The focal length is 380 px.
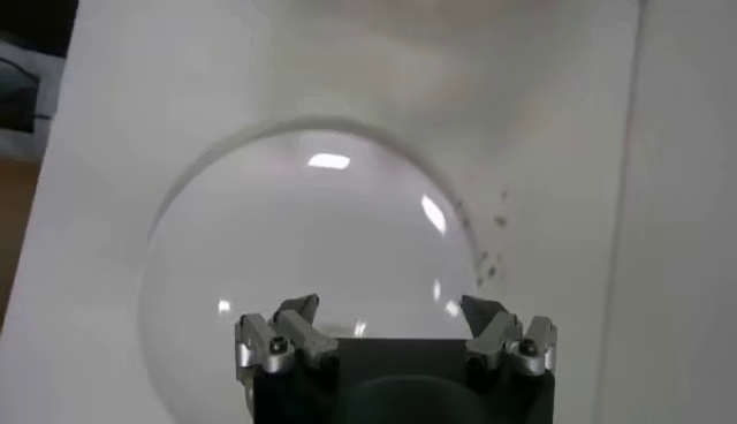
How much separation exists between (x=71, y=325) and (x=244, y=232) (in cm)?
17.1

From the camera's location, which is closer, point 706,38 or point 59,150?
point 59,150

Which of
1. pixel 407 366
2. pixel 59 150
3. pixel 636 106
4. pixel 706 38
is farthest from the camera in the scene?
pixel 636 106

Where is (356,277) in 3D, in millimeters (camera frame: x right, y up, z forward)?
(-17, -64, 383)

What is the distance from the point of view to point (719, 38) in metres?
0.363

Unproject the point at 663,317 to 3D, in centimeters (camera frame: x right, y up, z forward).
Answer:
(27.6, -9.8, 35.4)

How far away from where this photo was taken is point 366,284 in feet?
1.263

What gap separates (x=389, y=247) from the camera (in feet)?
1.272

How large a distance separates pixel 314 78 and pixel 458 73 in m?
0.158

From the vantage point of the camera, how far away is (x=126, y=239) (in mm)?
346

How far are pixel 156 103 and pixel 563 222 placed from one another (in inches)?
17.67

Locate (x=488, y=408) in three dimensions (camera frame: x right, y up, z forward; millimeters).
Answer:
(39, -66, 127)

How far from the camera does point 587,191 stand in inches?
17.32

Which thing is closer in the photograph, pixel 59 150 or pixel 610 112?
pixel 59 150

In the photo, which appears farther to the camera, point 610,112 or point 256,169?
point 610,112

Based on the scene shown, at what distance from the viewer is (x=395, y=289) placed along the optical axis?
0.390 meters

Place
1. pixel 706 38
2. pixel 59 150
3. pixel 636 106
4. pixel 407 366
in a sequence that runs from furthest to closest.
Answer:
pixel 636 106
pixel 706 38
pixel 59 150
pixel 407 366

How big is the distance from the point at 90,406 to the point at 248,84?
0.329 meters

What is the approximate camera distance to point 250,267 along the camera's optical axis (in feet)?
1.187

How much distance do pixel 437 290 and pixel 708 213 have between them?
0.254 metres

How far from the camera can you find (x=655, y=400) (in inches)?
13.63

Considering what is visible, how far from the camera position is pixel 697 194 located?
34.8 cm

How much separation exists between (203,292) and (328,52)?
0.268m
